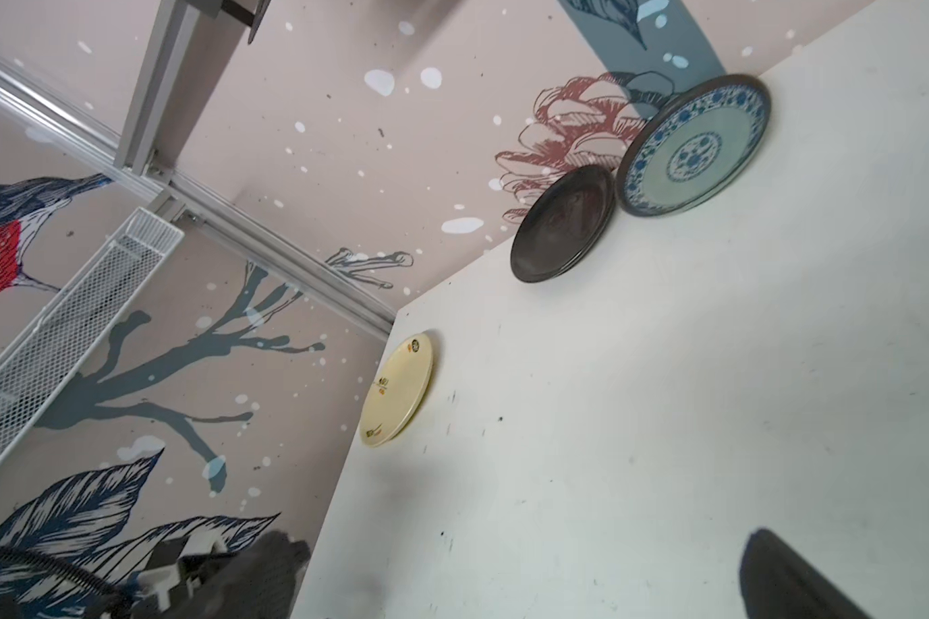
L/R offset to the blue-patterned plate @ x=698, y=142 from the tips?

174 millimeters to the right

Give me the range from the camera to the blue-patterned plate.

about 428 millimeters

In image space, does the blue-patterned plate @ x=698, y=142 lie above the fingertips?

yes

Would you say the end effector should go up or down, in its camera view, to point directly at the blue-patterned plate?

up

